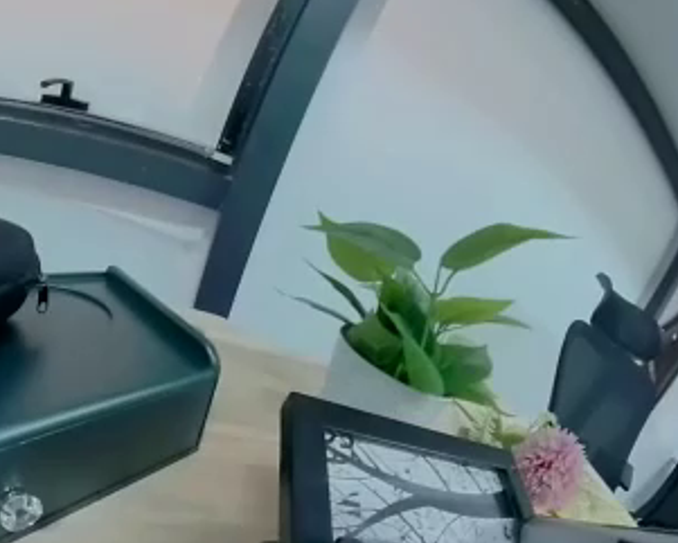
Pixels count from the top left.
[request] How much extra distance from the camera does the surface at column 161, row 474 have compared with the surface at column 307, row 454 in m? A rough figure will do.
[reply] Compared with the surface at column 307, row 454, the surface at column 161, row 474 is farther from the lens by 0.05 meters.
[request] How far into the scene is the surface at column 332, row 438, counting from the camera in m? A rough figure will do.
[reply] The surface at column 332, row 438 has a depth from the camera of 0.12 meters.
[request] Okay, the surface at column 318, row 539 versus the surface at column 309, row 438: which one's closer to the camera?
[reply] Comparing the surface at column 318, row 539 with the surface at column 309, row 438, the nearer to the camera is the surface at column 318, row 539.
[request] Tell me the distance between the surface at column 307, row 454 and the surface at column 161, row 474. Report lengths in m. A rough figure will do.
[reply] The 3D distance between the surface at column 307, row 454 and the surface at column 161, row 474 comes to 0.12 meters.
